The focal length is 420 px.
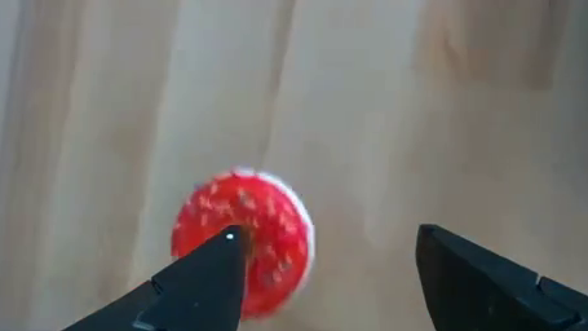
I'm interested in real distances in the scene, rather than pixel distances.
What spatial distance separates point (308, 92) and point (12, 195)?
0.14 m

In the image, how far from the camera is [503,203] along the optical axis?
129mm

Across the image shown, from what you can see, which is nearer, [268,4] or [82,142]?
[268,4]

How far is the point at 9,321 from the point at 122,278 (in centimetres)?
6.3

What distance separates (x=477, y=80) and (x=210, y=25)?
0.319 feet

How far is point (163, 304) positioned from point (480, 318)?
0.06 m

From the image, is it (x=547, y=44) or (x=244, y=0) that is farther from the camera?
(x=244, y=0)

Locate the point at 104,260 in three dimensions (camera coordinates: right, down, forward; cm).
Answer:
(-7.7, 3.9, 17.0)

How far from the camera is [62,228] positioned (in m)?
0.18

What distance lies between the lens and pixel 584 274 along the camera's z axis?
0.12 metres

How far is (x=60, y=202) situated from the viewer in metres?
0.18

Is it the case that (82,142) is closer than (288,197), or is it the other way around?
(288,197)

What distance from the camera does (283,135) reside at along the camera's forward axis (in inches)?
5.92

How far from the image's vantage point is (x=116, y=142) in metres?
0.17

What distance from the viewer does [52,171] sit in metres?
0.18

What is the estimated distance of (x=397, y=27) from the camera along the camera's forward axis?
0.14 m

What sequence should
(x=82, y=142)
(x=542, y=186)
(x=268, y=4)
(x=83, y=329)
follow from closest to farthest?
(x=83, y=329)
(x=542, y=186)
(x=268, y=4)
(x=82, y=142)

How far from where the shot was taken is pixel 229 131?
0.16m

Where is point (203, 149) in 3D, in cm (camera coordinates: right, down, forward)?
(-3.4, -0.6, 15.9)

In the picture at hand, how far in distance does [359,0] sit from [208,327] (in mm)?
117

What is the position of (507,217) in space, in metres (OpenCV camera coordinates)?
(0.066, 0.016, 0.129)

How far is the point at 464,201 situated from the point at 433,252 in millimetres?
44

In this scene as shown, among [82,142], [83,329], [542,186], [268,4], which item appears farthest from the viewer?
[82,142]
